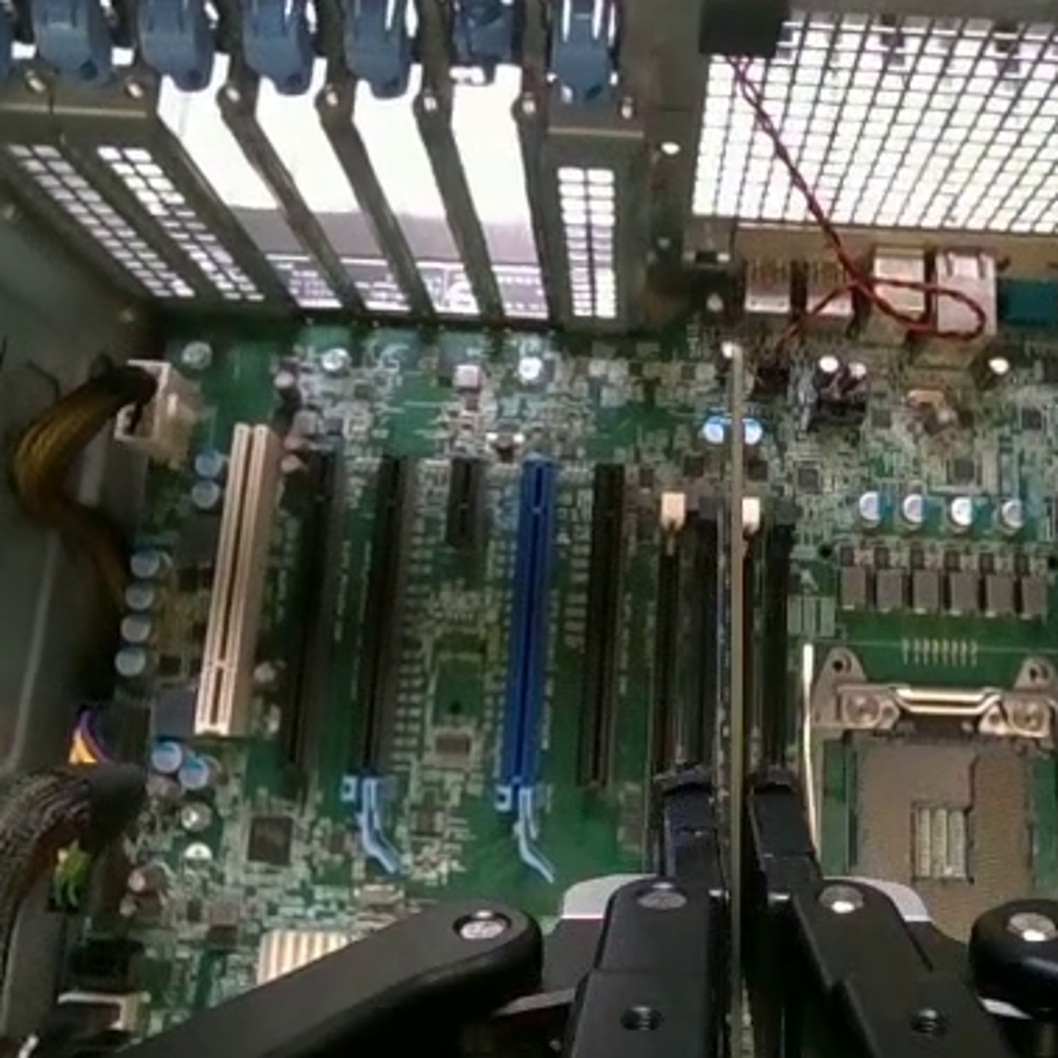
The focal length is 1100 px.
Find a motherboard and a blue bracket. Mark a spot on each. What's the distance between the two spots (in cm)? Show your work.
Motherboard: pixel (428, 632), depth ≈ 31.0 cm
Blue bracket: pixel (174, 6), depth ≈ 21.0 cm
Offset in the image plane ≈ 13.5 cm
Depth offset = 31.0 − 21.0 = 10.0 cm
Straight-line distance = √(offset in the image plane² + depth offset²) = √(13.5² + 10.0²) = 16.8 cm
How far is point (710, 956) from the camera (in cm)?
10.1
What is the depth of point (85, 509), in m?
0.291
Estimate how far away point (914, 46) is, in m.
0.217
